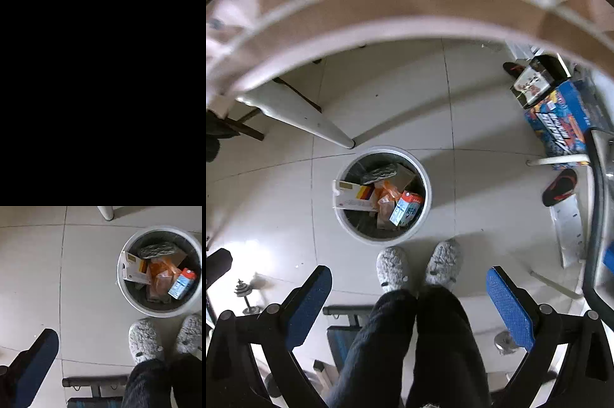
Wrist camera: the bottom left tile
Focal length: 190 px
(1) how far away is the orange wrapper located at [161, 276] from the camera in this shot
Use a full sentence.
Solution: The range from the camera to the orange wrapper located at [161, 276] is 51.1 centimeters.
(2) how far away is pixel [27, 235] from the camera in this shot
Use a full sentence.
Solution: The range from the camera to pixel [27, 235] is 77.7 centimeters.
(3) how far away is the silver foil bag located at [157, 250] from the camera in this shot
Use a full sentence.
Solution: The range from the camera to the silver foil bag located at [157, 250] is 52.0 centimeters.
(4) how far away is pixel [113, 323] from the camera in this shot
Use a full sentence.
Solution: The range from the camera to pixel [113, 323] is 79.2 centimeters.
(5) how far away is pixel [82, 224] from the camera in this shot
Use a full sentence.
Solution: The range from the camera to pixel [82, 224] is 73.6 centimeters.
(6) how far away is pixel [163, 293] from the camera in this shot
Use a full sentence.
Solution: The range from the camera to pixel [163, 293] is 53.0 centimeters.
